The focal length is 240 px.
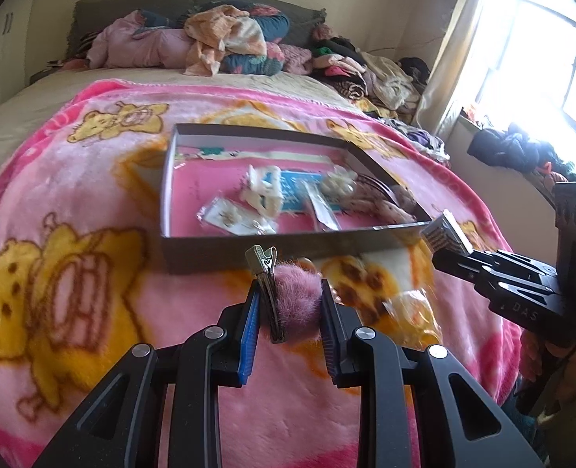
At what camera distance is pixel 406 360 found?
64 mm

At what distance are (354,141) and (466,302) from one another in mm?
428

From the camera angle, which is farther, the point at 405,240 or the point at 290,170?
the point at 290,170

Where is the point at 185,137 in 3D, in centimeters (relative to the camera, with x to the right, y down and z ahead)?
(-14.6, -13.7, 30.6)

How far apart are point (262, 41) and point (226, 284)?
46.55 inches

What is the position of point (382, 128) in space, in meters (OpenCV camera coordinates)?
(0.310, -0.344, 0.696)

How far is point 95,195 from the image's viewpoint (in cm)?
20.1

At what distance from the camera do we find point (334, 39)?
1.476 meters

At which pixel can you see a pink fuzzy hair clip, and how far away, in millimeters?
(295, 299), 109 millimeters

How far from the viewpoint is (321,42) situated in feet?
4.656

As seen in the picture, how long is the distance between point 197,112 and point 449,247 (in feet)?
1.577

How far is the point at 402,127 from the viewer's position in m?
1.437

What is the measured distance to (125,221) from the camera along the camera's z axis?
0.192 metres

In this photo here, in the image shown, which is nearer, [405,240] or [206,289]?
[206,289]

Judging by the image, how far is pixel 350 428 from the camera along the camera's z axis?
0.412 feet

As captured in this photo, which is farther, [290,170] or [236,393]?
[290,170]

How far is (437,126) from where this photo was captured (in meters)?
1.476

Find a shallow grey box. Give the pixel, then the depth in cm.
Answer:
(213, 252), 16.9 cm

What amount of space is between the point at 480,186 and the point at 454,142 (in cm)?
44.3
